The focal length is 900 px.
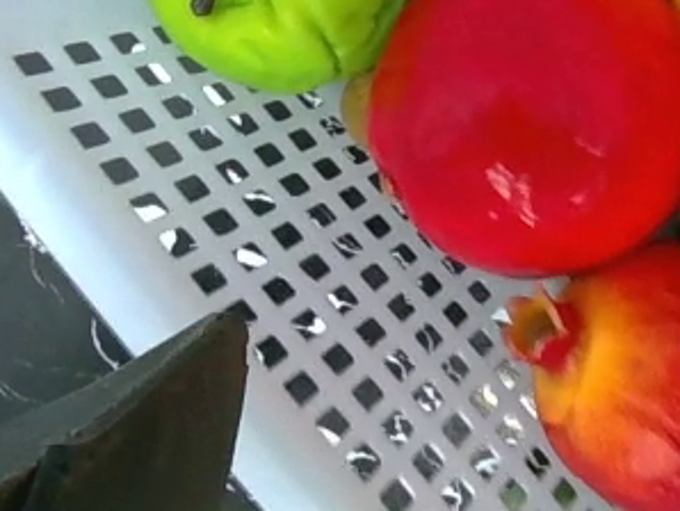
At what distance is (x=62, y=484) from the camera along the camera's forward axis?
0.296ft

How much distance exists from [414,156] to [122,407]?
105 millimetres

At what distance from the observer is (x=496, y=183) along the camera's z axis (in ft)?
0.608

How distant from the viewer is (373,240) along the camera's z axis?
9.29 inches

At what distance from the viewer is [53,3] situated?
0.218 m

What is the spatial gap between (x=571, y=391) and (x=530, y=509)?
33 mm

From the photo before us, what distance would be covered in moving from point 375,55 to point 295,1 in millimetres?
25

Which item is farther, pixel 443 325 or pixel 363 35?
pixel 443 325

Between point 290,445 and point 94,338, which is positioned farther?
point 94,338

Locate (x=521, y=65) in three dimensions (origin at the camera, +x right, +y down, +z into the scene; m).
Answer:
(0.037, -0.039, 0.179)

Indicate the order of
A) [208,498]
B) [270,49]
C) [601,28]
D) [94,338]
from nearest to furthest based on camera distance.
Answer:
[208,498] → [601,28] → [270,49] → [94,338]

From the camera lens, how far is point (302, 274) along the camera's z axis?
0.709ft

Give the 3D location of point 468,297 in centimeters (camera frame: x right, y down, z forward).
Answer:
(3.5, 1.1, 24.2)

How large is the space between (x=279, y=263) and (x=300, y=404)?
0.118 ft

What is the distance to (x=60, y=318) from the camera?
1.134 feet

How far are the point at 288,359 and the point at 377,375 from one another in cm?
2.3

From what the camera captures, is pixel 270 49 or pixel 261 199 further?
pixel 261 199

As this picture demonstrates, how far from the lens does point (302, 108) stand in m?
0.248

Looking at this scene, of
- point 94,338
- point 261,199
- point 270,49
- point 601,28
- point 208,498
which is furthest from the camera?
point 94,338

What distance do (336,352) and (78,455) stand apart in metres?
0.121

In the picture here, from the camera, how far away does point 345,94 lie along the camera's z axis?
24.4cm

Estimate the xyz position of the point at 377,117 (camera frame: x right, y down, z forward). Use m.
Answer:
(0.009, -0.032, 0.205)

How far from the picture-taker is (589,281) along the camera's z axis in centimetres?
20.0
